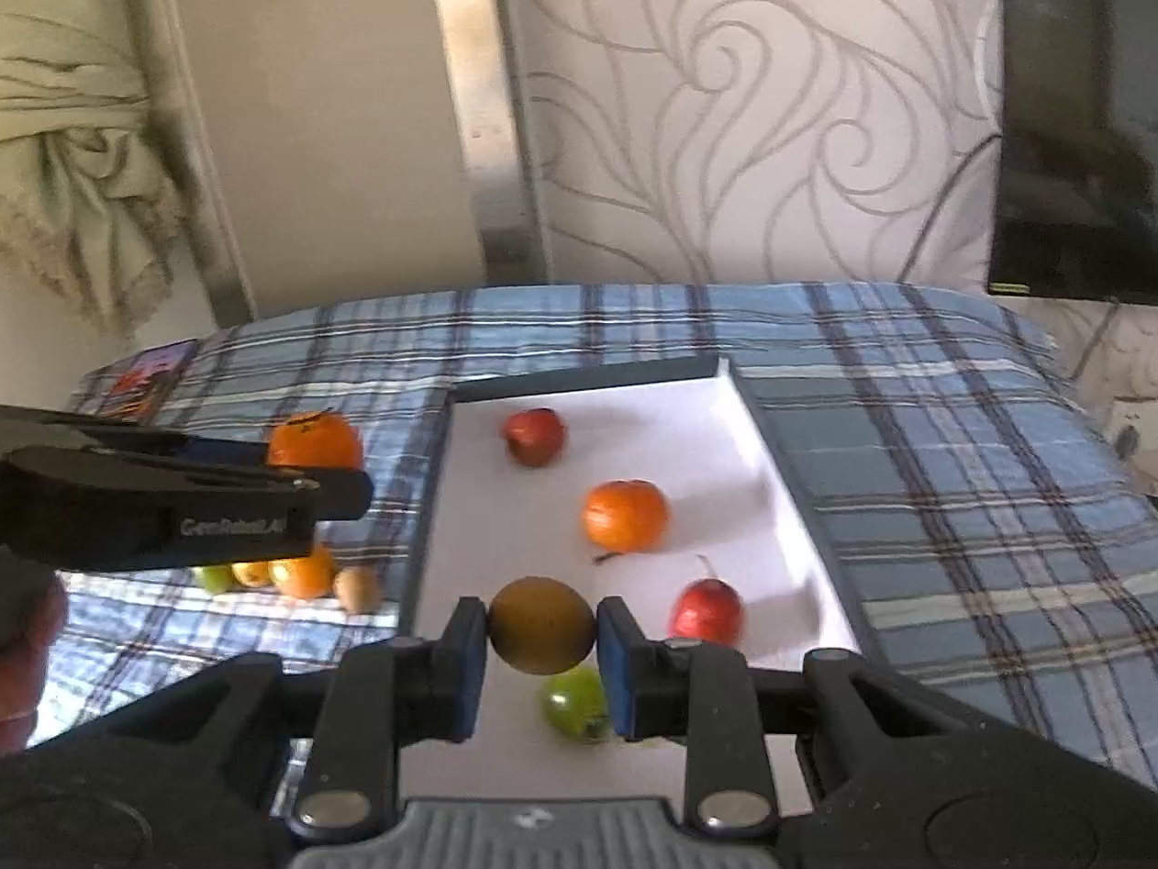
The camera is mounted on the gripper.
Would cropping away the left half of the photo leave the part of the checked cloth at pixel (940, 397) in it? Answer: yes
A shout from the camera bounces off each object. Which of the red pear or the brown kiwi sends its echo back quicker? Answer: the brown kiwi
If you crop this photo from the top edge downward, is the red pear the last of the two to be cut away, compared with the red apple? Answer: yes
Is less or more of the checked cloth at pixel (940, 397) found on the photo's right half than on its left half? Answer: more
